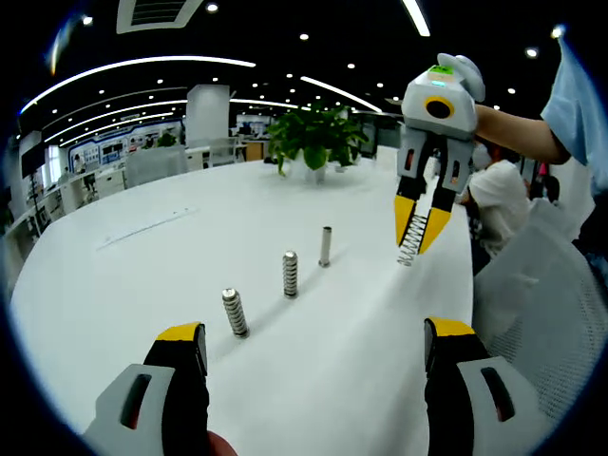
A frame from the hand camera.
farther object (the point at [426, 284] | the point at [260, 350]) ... the point at [426, 284]
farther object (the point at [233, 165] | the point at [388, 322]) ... the point at [233, 165]
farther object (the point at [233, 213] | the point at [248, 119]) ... the point at [248, 119]
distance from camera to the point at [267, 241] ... 339 millimetres
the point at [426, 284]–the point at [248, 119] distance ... 6632 millimetres
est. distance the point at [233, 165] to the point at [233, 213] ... 727 millimetres
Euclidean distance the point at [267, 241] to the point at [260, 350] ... 203 millimetres
